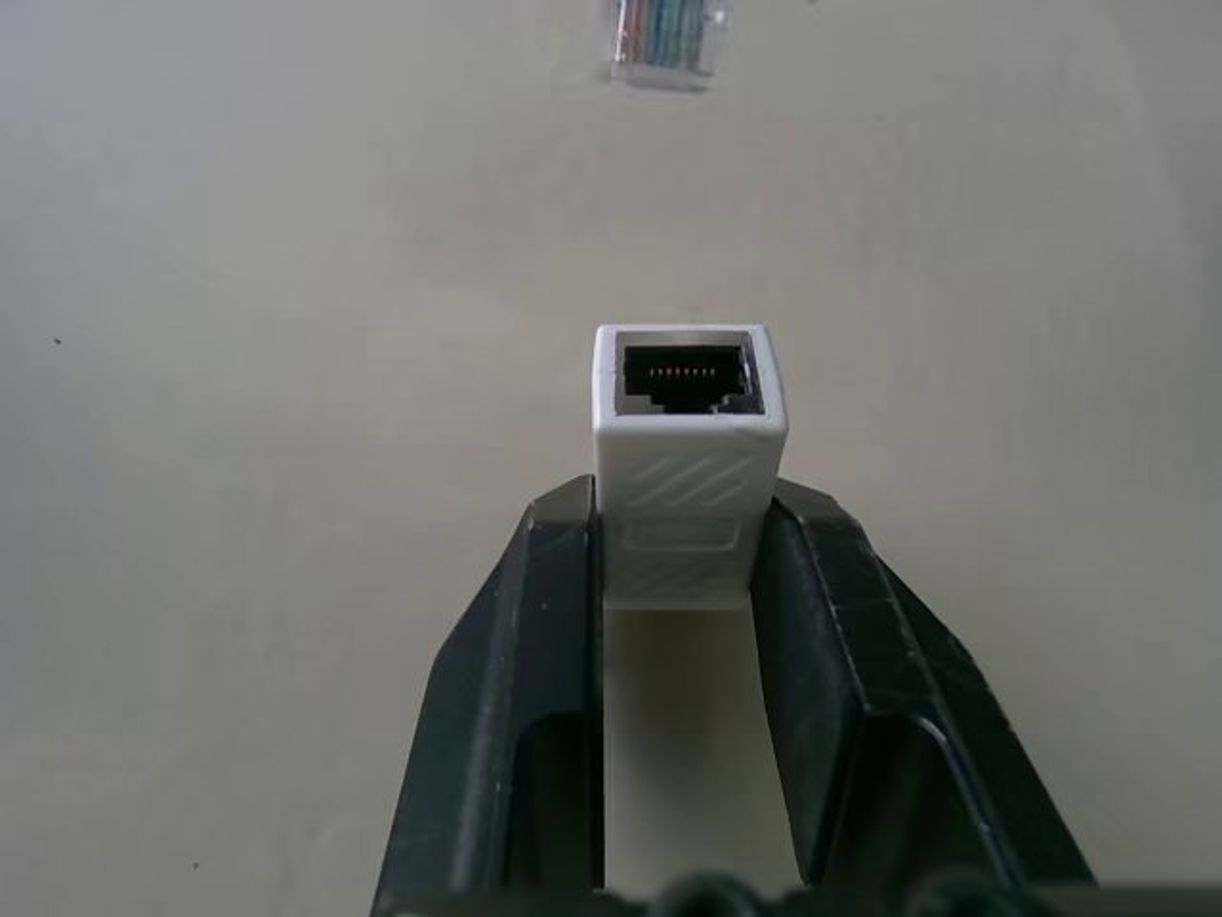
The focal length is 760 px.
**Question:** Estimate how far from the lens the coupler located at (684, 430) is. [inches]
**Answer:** 3 inches

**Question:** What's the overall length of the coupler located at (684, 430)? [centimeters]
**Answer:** 4 centimeters

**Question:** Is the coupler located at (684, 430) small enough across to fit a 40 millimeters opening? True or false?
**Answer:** true

